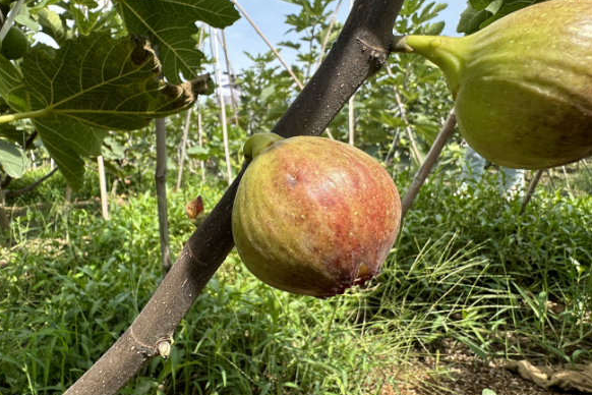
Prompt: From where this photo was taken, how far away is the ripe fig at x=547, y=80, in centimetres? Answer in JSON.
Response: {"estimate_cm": 16.8}

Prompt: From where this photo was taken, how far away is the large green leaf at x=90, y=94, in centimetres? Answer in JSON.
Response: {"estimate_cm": 32.3}

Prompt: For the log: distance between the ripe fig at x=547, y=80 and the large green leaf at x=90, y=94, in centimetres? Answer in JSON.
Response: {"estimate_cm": 23.8}

